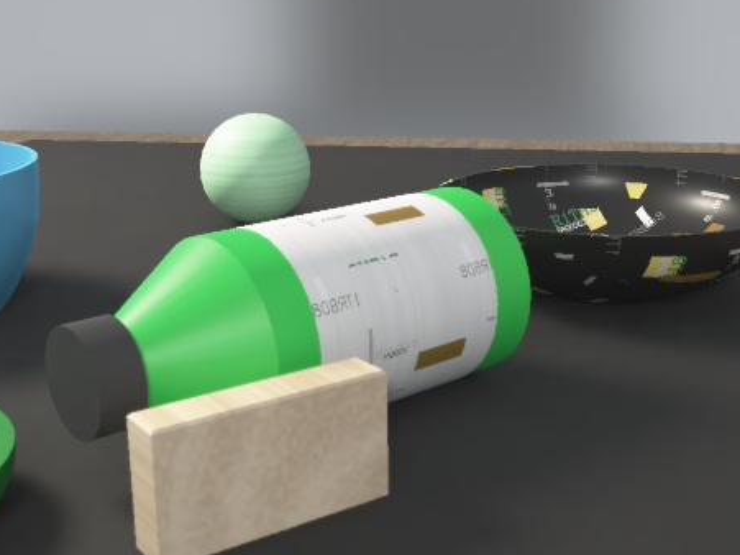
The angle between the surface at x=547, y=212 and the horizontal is 42°.
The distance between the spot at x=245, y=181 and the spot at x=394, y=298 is 25.5 centimetres.
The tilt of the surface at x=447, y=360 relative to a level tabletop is 65°.
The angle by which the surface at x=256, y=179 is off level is 89°.
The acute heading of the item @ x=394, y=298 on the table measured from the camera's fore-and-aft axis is 49°.
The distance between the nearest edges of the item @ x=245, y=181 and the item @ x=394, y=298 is 17.7 centimetres.
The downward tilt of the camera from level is 16°.
